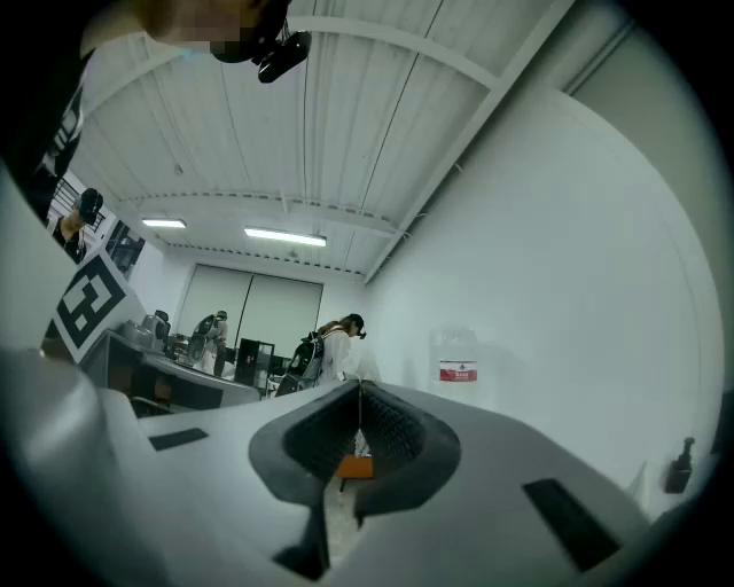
Input: If you stretched a string from pixel [376, 181] straight to pixel [426, 196], how long would it be (m)? Roughly is fine. Reply in plain English.
Output: It comes to 0.6m.
Input: How far is pixel [431, 268] from me, looking through this camera (m)? Roughly is fine. Reply in plain English.
Output: Close to 1.6m.
Input: What's the length of the vector from pixel [438, 148] to pixel [431, 268] (m)? Roughly is fine. Reply in plain English.
Output: ~1.1m
Input: In three-dimensional space, how far apart are pixel [454, 306] and pixel [426, 367] (m)? Roughly is fine. Reply in plain English.
Output: Looks like 0.6m.
Input: Which one is closer to the lens, pixel [376, 181] or pixel [367, 217], in this image? Reply in plain English.
Output: Should be pixel [376, 181].
Input: Is pixel [426, 367] at a shallower depth than pixel [426, 196]? Answer yes or no.
Output: yes
